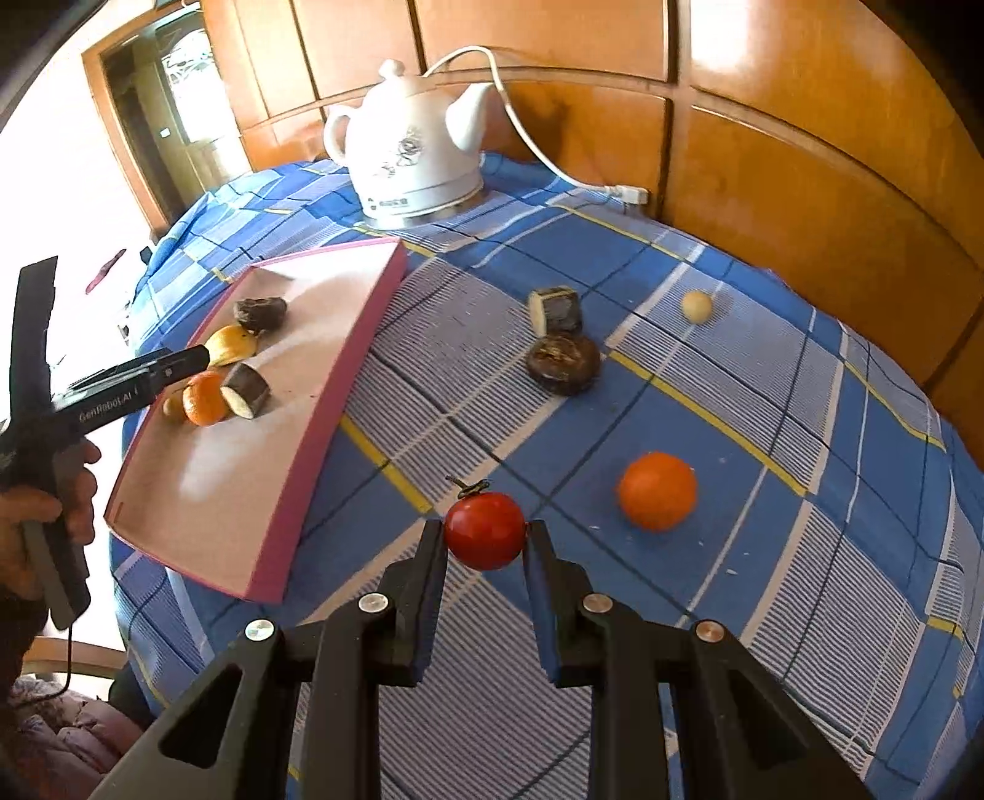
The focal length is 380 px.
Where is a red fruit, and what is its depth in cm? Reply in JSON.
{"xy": [483, 526], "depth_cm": 10.9}
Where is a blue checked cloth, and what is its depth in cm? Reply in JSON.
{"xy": [784, 456], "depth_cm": 18.7}
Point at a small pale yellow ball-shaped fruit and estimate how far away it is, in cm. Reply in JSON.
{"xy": [698, 306], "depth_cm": 24.0}
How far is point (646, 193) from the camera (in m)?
0.33
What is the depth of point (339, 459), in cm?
21.4
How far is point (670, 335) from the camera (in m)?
0.25
